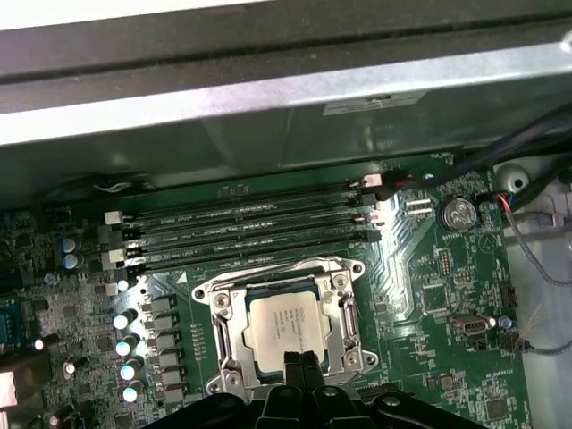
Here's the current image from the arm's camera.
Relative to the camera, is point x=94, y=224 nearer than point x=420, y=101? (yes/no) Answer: no
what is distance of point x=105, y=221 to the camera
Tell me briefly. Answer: Point x=105, y=221 has a depth from the camera of 8.0 inches.
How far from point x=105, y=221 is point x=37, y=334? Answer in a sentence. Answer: Taking depth into account, point x=37, y=334 and point x=105, y=221 are 3.0 inches apart.
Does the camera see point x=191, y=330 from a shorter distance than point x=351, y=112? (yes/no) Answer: no
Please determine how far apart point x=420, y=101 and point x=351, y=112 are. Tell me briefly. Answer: As the crow flies, point x=420, y=101 to point x=351, y=112 is 0.9 inches.
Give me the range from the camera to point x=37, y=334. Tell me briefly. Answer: The camera is separated from point x=37, y=334 by 7.9 inches.
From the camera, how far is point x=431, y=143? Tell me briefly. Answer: The image puts point x=431, y=143 at a depth of 7.6 inches.
